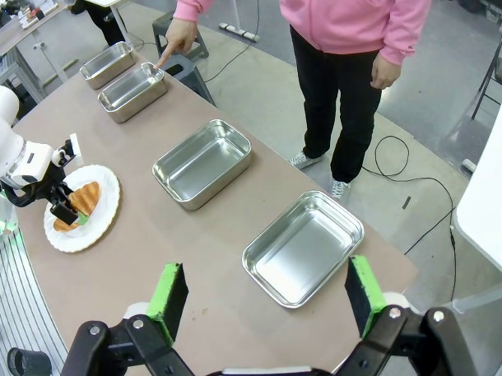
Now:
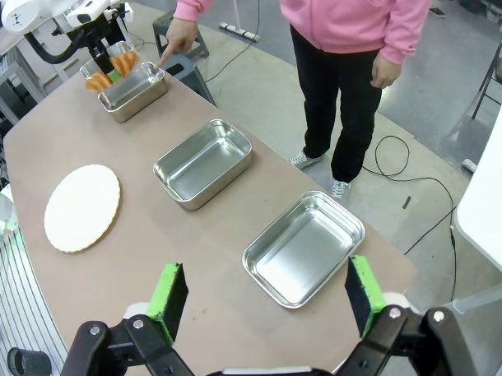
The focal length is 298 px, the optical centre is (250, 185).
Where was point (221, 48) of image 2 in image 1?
[221, 49]
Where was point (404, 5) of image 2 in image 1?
[403, 5]
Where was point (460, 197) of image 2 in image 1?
[459, 197]
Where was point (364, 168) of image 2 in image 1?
[363, 168]
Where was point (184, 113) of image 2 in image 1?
[184, 113]
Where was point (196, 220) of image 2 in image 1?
[196, 220]
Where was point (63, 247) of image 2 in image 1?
[63, 247]
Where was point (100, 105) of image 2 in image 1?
[100, 106]
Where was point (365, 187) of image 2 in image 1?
[365, 187]
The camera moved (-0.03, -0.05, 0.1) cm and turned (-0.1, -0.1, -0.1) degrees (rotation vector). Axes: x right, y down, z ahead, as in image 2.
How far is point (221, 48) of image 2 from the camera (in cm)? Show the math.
In image 1: (221, 49)
Lens distortion: too large to triangulate
Estimated depth: about 241.5 cm
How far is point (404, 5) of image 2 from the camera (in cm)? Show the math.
In image 1: (403, 5)
Lens distortion: too large to triangulate
Estimated depth: about 53.8 cm
